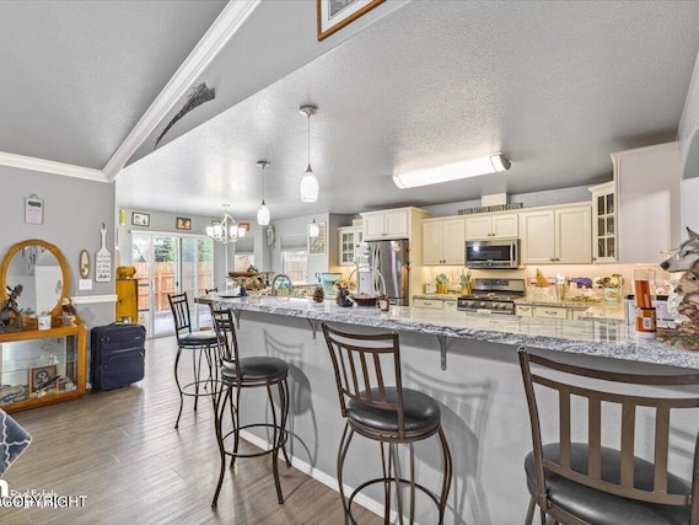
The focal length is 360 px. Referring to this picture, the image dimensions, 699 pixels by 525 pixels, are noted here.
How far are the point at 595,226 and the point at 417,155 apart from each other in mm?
2401

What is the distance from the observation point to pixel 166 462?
251cm

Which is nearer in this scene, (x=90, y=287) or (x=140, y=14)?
(x=140, y=14)

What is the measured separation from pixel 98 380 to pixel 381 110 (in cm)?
405

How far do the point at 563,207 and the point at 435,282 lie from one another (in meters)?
2.14

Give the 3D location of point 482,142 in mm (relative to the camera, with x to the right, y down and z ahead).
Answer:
(1121, -1020, 3084)

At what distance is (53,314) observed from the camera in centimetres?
385

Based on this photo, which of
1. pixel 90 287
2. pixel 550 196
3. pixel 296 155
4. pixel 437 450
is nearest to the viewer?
pixel 437 450

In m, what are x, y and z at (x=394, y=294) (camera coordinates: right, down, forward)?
(0.71, 0.50, 5.69)

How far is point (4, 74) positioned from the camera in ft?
7.84

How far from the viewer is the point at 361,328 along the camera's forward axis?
2042mm

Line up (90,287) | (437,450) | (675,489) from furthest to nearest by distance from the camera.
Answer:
(90,287) → (437,450) → (675,489)

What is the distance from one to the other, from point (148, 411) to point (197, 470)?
1.33m

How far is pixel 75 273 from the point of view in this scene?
4036 millimetres

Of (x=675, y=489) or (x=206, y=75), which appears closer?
(x=675, y=489)

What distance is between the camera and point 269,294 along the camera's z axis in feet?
12.3

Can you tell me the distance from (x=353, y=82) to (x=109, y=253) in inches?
147

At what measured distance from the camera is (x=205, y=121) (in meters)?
2.64

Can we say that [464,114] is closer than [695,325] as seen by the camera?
No

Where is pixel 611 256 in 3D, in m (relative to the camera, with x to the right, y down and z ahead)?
(2.85, -0.07, 3.99)

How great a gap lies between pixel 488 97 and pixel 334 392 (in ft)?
6.83

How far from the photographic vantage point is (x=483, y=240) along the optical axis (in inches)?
206

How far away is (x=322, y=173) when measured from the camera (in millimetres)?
4164
